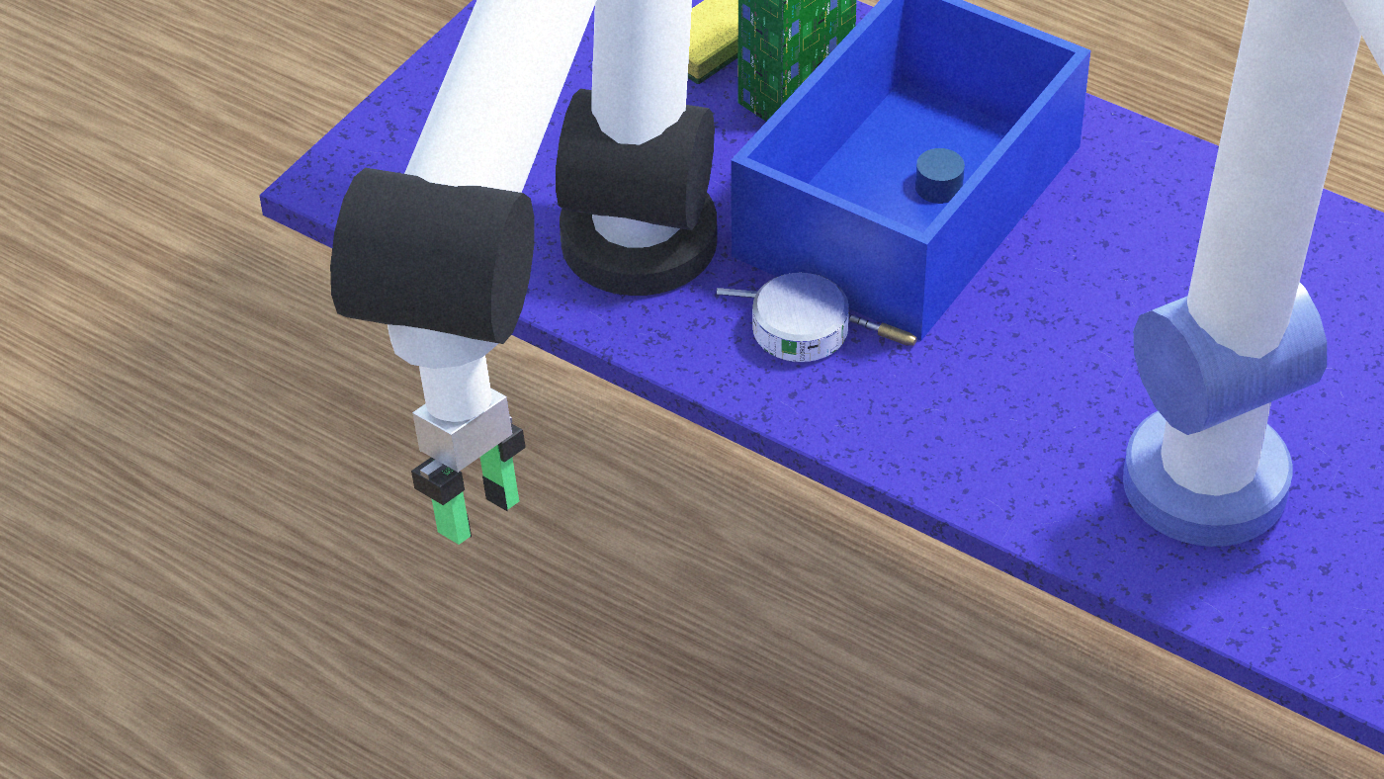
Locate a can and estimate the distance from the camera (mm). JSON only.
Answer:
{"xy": [800, 317], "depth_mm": 2523}

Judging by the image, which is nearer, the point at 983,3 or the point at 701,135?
the point at 701,135

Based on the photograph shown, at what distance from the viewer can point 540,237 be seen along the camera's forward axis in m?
2.647

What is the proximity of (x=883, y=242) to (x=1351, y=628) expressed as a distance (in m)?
0.517

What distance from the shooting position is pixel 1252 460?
2362mm

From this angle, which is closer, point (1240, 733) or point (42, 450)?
point (1240, 733)

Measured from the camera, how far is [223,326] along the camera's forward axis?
3547 mm

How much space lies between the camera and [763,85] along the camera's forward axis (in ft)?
8.918

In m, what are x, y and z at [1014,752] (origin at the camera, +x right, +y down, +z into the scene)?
(0.348, 0.392, 3.095)

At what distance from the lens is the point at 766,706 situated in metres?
3.142

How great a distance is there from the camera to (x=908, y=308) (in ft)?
8.307

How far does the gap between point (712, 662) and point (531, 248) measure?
117.0cm

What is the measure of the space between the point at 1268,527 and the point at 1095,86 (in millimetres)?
1526

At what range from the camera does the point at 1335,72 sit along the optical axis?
202.6 centimetres

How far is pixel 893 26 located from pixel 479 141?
74.8 cm

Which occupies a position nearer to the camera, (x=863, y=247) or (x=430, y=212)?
(x=430, y=212)

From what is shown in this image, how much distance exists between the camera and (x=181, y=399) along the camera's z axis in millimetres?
3464

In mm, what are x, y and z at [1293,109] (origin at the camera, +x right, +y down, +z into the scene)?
(429, -200, 2046)
